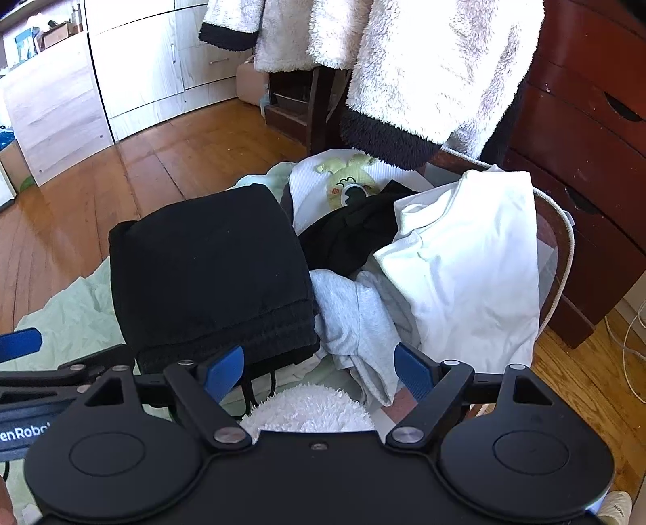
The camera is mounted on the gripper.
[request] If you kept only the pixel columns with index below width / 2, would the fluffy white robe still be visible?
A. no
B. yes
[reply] A. no
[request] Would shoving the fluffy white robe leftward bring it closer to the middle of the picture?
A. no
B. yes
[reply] B. yes
